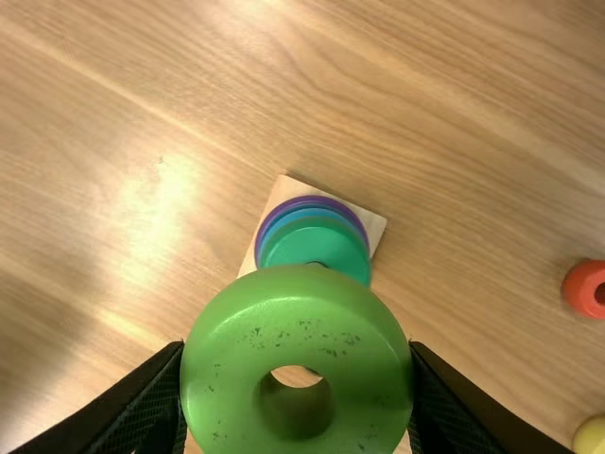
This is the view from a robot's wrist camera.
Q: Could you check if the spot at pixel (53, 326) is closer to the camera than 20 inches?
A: yes
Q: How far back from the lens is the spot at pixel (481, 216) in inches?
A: 10.8
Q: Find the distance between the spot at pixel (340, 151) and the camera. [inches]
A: 10.7
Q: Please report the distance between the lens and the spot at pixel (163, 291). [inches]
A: 11.4
